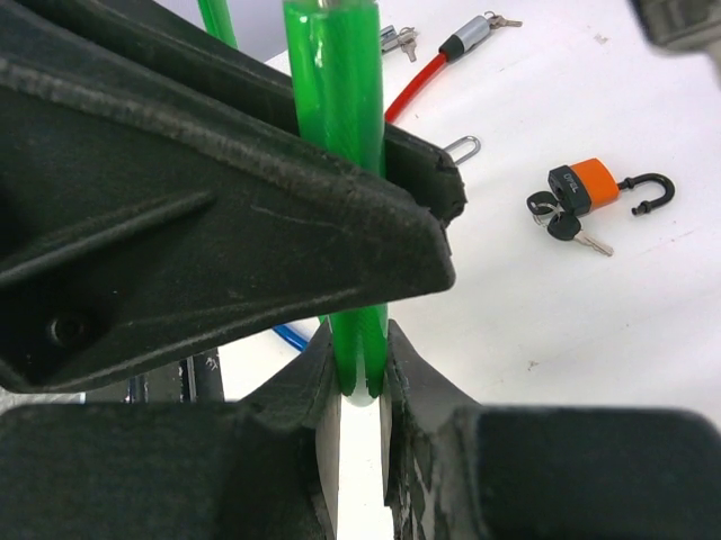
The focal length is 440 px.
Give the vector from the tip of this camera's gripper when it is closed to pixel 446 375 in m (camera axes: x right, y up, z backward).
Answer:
(0.067, -0.062, -0.206)

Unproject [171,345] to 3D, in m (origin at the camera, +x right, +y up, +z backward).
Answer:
(-0.034, -0.013, -0.078)

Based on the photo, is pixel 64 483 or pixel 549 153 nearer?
pixel 64 483

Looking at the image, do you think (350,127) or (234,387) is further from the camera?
(234,387)

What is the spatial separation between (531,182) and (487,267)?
95mm

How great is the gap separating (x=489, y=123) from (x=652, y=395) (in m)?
0.297

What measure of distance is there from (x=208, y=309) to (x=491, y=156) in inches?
16.32

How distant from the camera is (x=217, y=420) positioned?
0.112 ft

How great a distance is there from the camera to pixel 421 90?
51.6cm

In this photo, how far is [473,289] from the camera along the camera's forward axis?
38.1 centimetres

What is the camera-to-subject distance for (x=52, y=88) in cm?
5.6

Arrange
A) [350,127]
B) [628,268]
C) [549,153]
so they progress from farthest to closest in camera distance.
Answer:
1. [549,153]
2. [628,268]
3. [350,127]

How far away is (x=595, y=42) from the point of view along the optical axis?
46.1 cm

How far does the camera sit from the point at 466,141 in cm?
45.7

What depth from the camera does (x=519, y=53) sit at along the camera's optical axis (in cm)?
49.0

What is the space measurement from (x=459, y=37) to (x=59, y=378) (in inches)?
21.28

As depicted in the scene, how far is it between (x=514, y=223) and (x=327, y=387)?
345 millimetres

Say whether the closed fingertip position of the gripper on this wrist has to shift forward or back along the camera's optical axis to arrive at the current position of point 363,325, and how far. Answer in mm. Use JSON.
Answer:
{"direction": "back", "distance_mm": 52}

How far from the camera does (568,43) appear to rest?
47.3 centimetres

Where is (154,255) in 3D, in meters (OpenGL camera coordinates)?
(-0.033, 0.003, -0.069)

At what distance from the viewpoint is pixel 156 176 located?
0.062 m

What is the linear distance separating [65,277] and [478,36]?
54.8cm

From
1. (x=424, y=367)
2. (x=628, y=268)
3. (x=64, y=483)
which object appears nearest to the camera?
(x=64, y=483)

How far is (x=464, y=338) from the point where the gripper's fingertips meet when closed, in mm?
233

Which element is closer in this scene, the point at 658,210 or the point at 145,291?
the point at 145,291

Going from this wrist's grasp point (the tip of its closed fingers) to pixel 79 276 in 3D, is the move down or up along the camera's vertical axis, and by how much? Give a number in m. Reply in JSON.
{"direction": "up", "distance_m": 0.018}

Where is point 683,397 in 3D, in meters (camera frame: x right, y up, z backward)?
(0.215, -0.083, -0.294)
